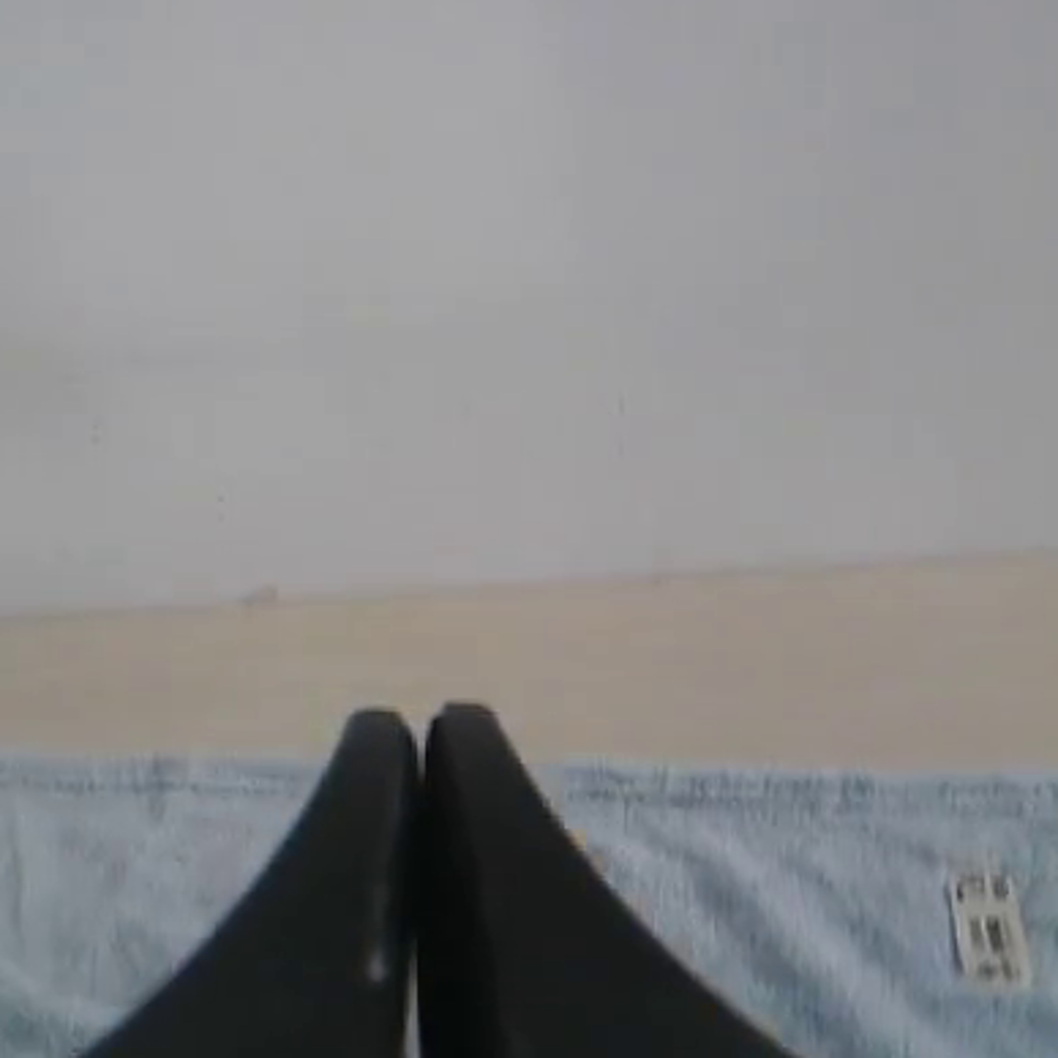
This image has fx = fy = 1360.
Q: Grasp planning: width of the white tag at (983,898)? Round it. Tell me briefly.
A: The real width of the white tag at (983,898) is roughly 2 centimeters.
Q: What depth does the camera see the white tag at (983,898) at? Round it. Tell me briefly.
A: The z-distance from the camera to the white tag at (983,898) is 46 centimeters.
